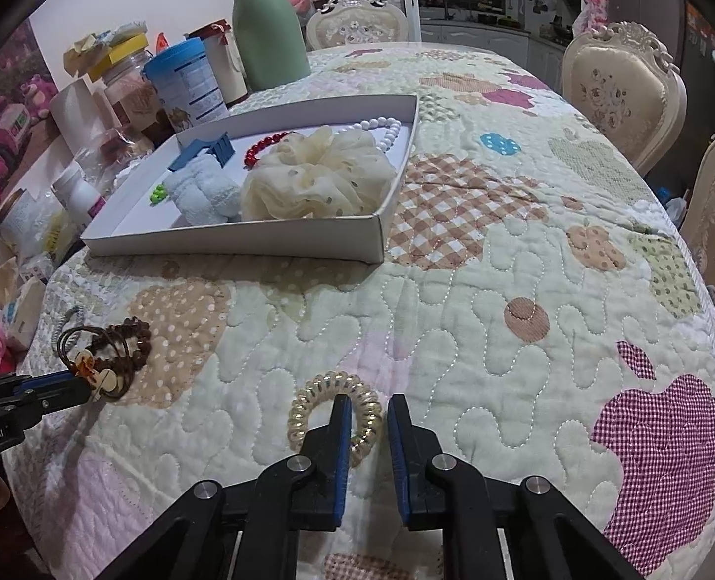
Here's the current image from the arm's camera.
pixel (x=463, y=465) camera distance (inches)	2.7
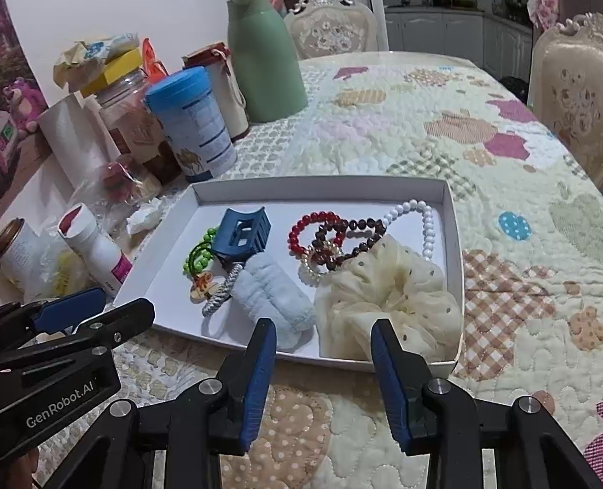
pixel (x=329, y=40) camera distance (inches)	50.7
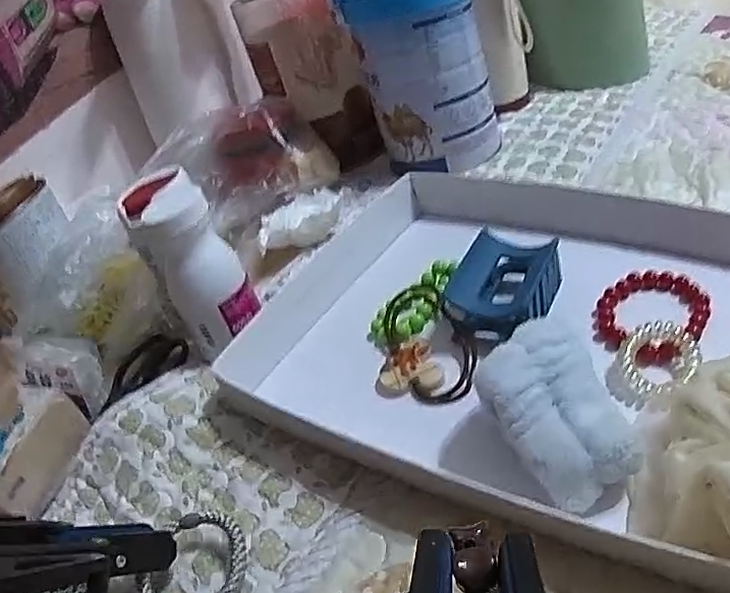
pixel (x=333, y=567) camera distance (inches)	10.2
